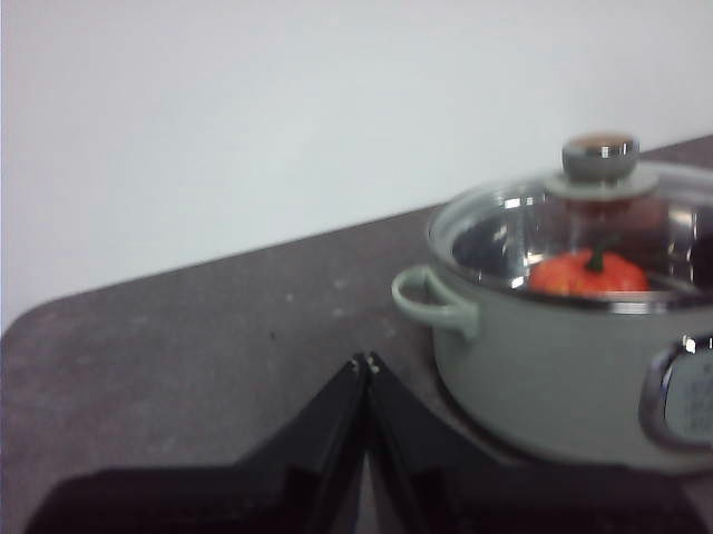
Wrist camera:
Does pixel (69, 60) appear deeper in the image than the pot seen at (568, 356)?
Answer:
Yes.
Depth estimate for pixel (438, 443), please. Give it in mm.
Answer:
Looks like 86 mm.
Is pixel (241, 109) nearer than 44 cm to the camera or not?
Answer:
No.
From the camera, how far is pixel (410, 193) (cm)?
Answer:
I'd estimate 86.1 cm.
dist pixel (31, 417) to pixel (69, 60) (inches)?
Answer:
17.6 in
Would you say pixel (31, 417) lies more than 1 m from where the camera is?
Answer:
No.
